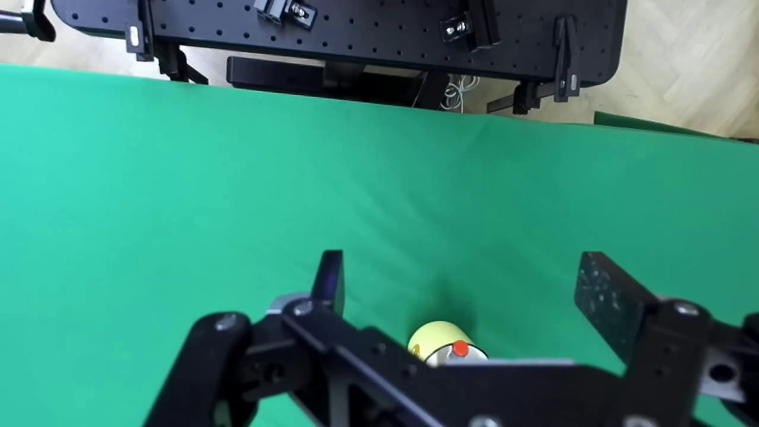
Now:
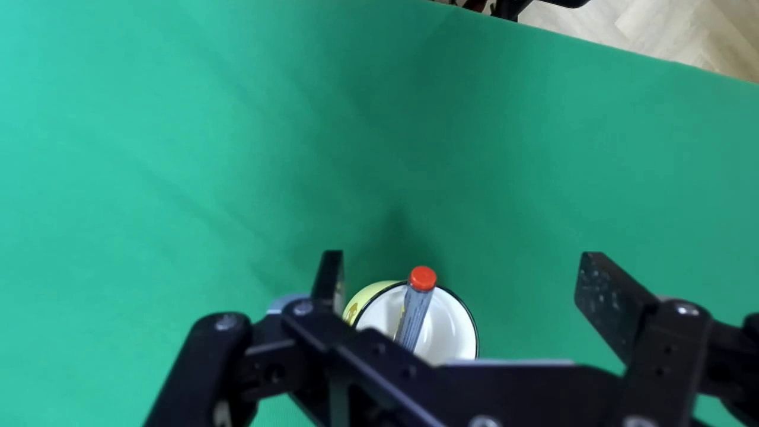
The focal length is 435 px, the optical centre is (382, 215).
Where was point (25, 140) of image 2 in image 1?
[217, 249]
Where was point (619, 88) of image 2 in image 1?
[620, 161]
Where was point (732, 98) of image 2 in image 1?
[719, 155]
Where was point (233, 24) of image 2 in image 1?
[333, 155]
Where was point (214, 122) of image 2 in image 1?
[326, 225]
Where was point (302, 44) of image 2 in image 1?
[380, 163]
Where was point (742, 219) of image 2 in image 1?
[710, 252]
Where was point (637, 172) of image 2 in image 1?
[628, 225]
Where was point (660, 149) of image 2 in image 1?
[649, 205]
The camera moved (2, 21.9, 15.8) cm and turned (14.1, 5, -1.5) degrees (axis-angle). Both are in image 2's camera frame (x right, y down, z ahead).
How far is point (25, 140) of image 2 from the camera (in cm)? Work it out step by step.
In image 1: (217, 249)
Lens distortion: small
Without the rotation = (217, 249) rotated by (-14.1, -5, 1.5) degrees = (159, 359)
Parallax in y = 359 - 140 = 219 px
Pixels from centre = 359 - 215 = 144 px
Depth = (focal length * move down - pixels from centre * move ahead) / parallax = (435 * 21.9 - 144 * 15.8) / 219 = (9526.5 - 2275.2) / 219 = 7251.3 / 219 = 33.1 cm
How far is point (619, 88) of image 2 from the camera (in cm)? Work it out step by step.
In image 1: (620, 161)
Lens distortion: small
Without the rotation = (620, 161) rotated by (-14.1, -5, 1.5) degrees = (573, 274)
Parallax in y = 274 - 88 = 186 px
Pixels from centre = 274 - 215 = 59 px
Depth = (focal length * move down - pixels from centre * move ahead) / parallax = (435 * 21.9 - 59 * 15.8) / 186 = (9526.5 - 932.2) / 186 = 8594.3 / 186 = 46.2 cm
